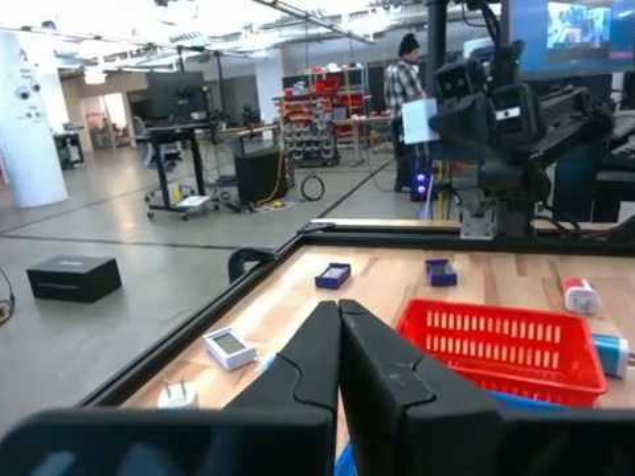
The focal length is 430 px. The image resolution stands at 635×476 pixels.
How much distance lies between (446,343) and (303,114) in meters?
4.972

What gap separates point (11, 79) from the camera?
466.5cm

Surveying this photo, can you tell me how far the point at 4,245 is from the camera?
3857 millimetres

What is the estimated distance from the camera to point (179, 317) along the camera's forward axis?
91.85 inches

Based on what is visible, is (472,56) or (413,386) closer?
(413,386)

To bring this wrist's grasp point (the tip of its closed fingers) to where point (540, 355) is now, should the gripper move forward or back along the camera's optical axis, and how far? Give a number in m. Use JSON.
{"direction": "forward", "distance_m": 0.285}

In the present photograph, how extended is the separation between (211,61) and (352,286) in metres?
5.257

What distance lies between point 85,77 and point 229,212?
2904 millimetres

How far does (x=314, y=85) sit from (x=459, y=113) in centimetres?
481.7

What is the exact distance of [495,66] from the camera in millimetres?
577

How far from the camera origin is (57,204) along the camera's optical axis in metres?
5.149

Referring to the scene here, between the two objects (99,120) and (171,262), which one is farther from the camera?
(99,120)

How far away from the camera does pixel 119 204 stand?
16.615ft

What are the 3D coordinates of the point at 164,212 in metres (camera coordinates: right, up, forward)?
(-1.676, 0.281, 4.614)

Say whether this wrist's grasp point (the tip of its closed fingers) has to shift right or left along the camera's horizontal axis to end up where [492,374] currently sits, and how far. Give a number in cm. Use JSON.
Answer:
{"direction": "right", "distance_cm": 12.1}

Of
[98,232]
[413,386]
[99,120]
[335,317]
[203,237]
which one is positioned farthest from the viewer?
[99,120]

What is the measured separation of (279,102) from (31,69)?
114.65 inches

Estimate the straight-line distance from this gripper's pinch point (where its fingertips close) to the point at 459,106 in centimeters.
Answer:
47.3

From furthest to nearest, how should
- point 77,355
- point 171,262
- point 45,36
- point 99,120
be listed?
point 99,120, point 45,36, point 171,262, point 77,355

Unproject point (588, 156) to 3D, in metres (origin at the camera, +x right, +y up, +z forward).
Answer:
(0.552, 0.166, 0.895)

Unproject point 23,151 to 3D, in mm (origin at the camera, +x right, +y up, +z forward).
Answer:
(-3452, 1015, 4835)

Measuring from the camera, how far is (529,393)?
303mm

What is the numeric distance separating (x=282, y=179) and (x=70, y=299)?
2468mm

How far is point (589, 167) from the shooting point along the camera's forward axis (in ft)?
2.958

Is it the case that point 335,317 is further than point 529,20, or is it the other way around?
point 529,20

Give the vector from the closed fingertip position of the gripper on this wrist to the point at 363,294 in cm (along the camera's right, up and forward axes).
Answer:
(5.6, -5.7, 48.1)

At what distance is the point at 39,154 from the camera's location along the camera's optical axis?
4.935m
